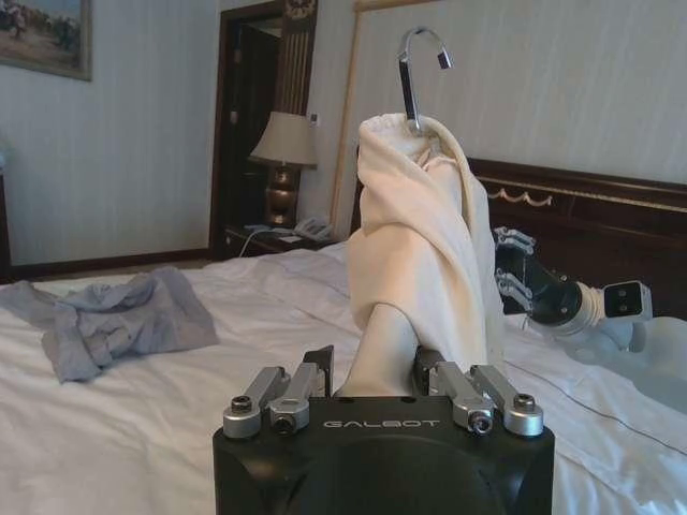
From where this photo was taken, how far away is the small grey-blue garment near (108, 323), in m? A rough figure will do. Somewhere near 1.02 m.
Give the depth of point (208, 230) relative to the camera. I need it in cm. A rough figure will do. 387 cm from the camera.
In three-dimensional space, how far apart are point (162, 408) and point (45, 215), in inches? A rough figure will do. My estimate is 109 in.
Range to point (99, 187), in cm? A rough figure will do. Depth: 312 cm.
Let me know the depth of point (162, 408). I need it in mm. Its depth is about 854 mm.
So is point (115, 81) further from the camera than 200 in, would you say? no
